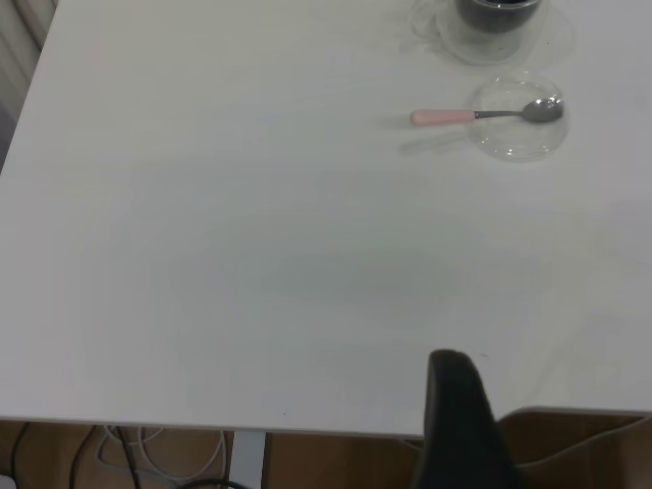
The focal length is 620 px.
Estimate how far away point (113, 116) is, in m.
0.571
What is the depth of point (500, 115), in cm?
55.4
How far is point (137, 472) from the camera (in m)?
1.474
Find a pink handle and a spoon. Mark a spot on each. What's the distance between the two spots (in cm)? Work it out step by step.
Pink handle: pixel (420, 117), depth ≈ 55.5 cm
Spoon: pixel (544, 109), depth ≈ 55.2 cm
Gap in the image plane ≈ 10.8 cm
Depth gap = 55.5 - 55.2 = 0.3 cm
Total distance = √(gap in the image plane² + depth gap²) = √(10.8² + 0.3²) = 10.8 cm
